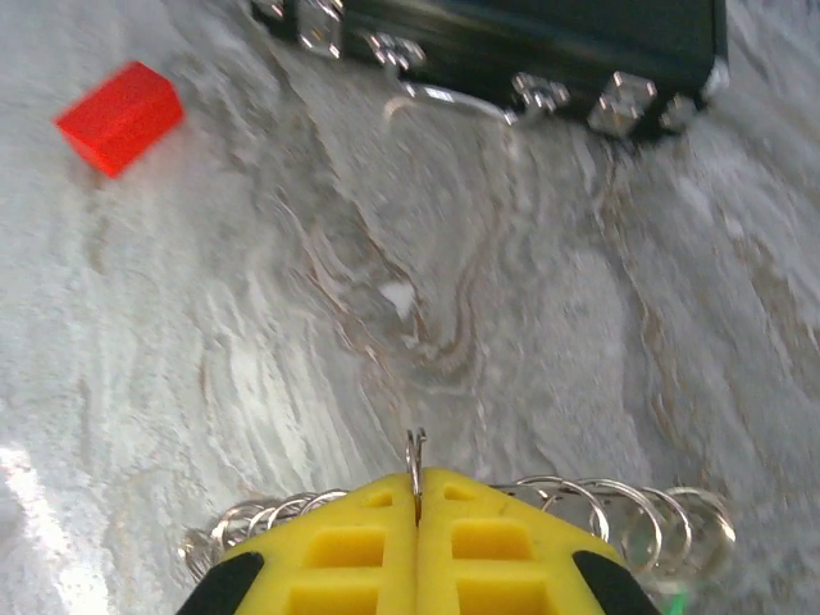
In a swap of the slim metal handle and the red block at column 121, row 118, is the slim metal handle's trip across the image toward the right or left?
left
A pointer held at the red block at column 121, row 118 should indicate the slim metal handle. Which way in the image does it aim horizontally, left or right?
right
